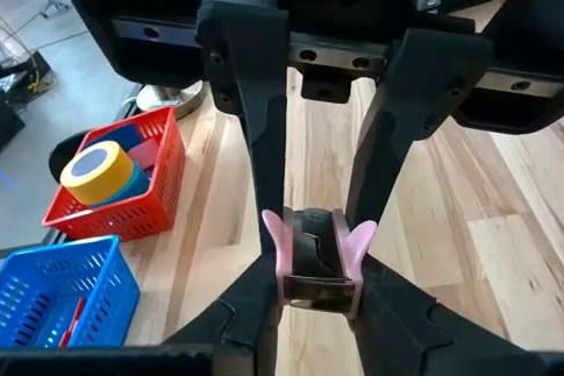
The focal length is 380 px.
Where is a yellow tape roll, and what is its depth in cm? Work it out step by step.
Position in the image: (98, 172)
Edges: (74, 196), (121, 148)
Apparent size = √((121 − 74)² + (196 − 148)²) = 67 px
Real size ≈ 5.9 cm
Distance from the camera = focal length × real size / apparent size = 380 × 5.9 / 67 = 33.5 cm
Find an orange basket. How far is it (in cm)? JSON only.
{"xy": [140, 215], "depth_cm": 34.3}
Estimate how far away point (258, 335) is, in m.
0.06
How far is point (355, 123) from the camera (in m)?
0.39
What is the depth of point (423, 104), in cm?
12.1
